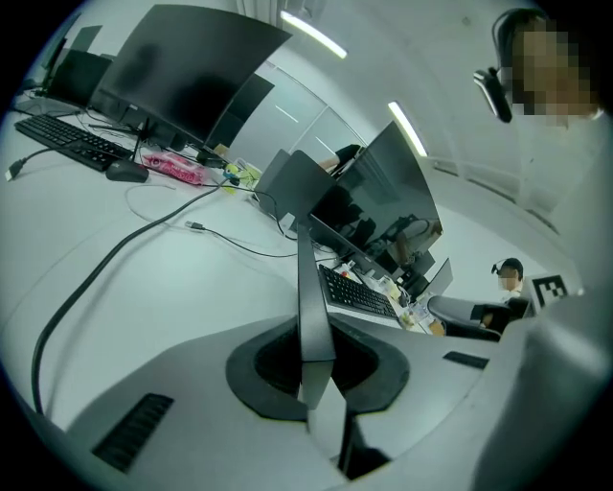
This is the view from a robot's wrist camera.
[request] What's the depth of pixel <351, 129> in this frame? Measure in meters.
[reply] 2.383 meters
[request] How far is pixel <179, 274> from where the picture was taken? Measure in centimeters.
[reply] 14.1 centimeters
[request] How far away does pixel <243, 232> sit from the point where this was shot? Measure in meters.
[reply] 0.320 meters
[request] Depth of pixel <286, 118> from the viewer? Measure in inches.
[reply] 83.2 inches
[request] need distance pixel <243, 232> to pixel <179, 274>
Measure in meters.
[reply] 0.190 meters
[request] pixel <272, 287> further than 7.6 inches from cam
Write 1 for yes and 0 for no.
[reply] 1
